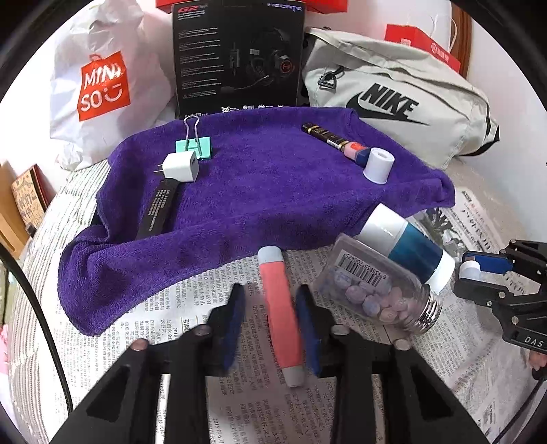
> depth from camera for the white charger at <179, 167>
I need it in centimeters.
I'd estimate 17.5 centimeters.
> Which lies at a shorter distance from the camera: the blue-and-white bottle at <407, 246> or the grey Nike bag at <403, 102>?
The blue-and-white bottle is closer to the camera.
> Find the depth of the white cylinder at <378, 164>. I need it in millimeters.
Estimated at 192 millimeters.
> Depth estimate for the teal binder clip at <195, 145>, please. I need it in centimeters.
Looks like 21.3 centimeters.
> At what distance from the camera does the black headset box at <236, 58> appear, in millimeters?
I'd estimate 241 millimeters.
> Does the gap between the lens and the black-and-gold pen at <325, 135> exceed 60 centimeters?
No
